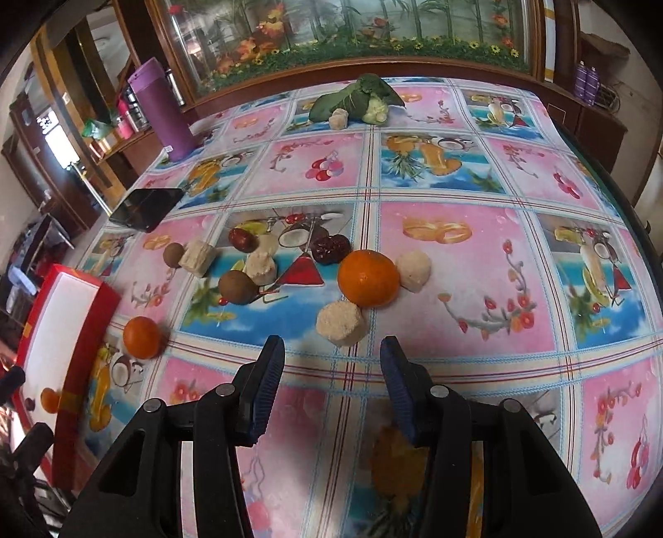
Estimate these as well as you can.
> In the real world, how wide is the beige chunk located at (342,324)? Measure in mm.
Looks like 25mm.
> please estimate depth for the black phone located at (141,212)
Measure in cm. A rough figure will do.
Estimated at 28cm.
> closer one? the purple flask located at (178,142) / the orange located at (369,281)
That would be the orange.
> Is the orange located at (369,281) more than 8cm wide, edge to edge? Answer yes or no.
No.
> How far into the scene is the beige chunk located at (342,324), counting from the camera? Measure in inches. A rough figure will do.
Maybe 5in.
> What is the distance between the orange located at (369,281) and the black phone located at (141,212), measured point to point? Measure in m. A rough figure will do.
0.34m
